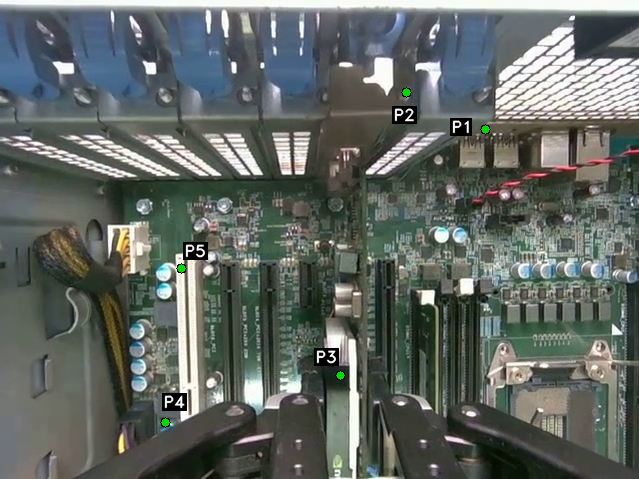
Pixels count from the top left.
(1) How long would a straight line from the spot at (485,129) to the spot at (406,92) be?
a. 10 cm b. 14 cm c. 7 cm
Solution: a. 10 cm
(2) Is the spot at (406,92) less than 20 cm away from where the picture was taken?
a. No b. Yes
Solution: b. Yes
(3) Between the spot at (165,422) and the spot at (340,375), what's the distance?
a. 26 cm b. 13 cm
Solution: b. 13 cm
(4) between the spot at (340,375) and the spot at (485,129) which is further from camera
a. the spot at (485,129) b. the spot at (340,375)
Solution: a. the spot at (485,129)
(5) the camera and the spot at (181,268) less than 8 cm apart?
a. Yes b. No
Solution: b. No
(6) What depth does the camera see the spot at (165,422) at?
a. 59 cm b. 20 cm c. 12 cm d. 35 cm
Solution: b. 20 cm
